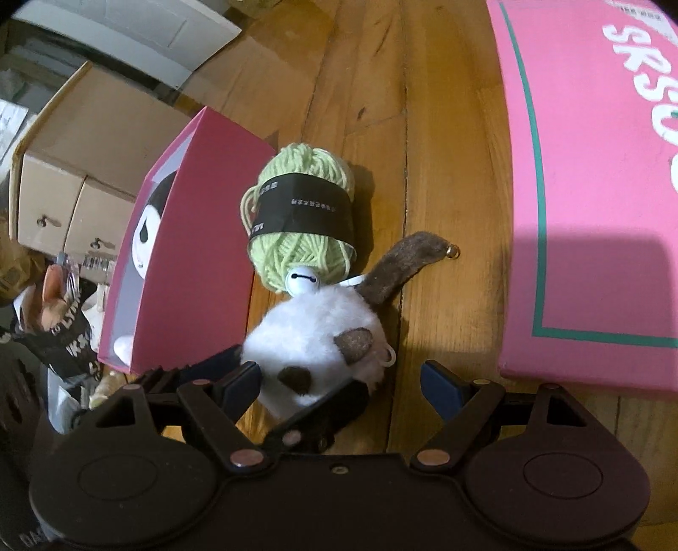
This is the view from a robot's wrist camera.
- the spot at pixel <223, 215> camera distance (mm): 296
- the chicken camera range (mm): Not in frame
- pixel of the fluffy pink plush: Not in the image
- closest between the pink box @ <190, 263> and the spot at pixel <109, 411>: spot at pixel <109, 411>
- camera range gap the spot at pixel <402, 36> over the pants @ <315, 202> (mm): Pants not visible
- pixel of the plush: <313, 339>
